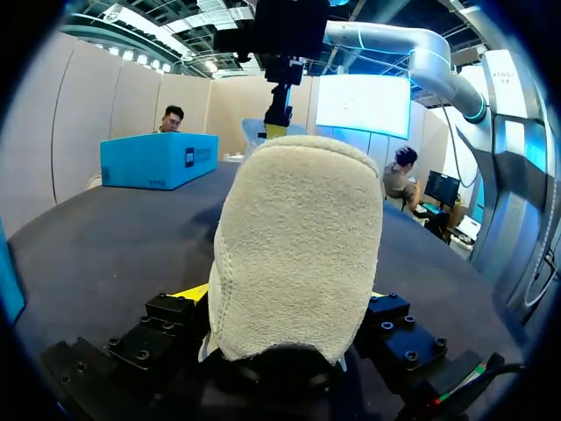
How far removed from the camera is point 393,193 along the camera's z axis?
5.396 feet

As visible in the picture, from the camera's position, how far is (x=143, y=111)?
1.609 m

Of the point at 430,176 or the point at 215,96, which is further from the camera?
the point at 215,96

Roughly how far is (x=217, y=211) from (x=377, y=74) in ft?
6.596

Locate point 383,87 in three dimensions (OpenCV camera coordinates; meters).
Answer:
(1.025, -1.249, 1.277)

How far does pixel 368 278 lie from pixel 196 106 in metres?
2.877

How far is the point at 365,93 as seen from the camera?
4.641 ft

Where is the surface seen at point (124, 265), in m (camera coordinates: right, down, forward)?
(-0.164, 0.054, 0.142)

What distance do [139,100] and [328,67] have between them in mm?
4348

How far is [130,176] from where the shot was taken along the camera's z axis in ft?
1.224

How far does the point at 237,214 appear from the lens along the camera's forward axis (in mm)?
62

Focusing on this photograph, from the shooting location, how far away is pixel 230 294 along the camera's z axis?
0.058 m

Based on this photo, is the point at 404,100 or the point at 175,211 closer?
the point at 175,211

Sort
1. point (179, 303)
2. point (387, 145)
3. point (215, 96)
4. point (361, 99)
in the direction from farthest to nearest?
point (215, 96) → point (387, 145) → point (361, 99) → point (179, 303)

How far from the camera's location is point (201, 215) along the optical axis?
289 millimetres

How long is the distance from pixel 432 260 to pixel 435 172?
2549 millimetres

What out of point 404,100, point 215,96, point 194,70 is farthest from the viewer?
point 194,70

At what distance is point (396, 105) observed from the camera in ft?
4.146

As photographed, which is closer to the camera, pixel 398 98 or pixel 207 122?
pixel 398 98

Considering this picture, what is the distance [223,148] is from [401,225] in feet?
8.221

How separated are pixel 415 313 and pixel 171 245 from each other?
0.283 meters

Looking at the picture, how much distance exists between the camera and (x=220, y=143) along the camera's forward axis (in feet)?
7.860

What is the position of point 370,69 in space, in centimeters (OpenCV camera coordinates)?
(193.2, -306.1, 264.7)
